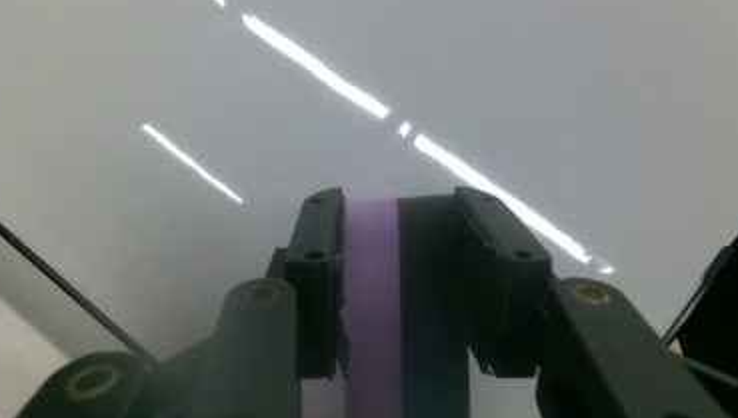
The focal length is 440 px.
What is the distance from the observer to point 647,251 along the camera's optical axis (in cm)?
14.7

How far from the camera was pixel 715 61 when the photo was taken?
152mm

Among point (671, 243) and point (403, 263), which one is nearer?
point (403, 263)

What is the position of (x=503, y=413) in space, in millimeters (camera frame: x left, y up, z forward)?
(-40, -61, 131)

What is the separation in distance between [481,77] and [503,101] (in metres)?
0.011

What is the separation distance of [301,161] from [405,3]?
0.067 meters

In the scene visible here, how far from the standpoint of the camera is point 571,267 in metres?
0.146

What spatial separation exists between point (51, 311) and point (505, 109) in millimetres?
182

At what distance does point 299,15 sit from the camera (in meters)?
0.152

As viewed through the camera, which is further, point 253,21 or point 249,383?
point 253,21

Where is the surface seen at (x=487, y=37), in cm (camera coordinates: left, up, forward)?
(-4.1, 6.1, 15.2)

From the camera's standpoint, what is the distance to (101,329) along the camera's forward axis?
16.6 centimetres

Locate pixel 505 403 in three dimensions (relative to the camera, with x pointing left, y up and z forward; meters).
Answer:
(-0.041, -0.058, 0.132)

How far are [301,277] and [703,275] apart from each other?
0.468ft

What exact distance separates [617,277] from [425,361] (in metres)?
0.090

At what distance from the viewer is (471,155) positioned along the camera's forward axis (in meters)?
0.148

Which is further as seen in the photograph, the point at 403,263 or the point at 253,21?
the point at 253,21

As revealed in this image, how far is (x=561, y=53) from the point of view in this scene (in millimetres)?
152

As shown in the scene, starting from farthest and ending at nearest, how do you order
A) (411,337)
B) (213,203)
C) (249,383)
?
(213,203), (411,337), (249,383)

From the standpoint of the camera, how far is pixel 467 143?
5.85 inches

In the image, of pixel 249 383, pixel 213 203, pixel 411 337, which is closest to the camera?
pixel 249 383

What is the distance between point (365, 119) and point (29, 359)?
0.143 meters

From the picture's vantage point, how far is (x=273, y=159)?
0.147m
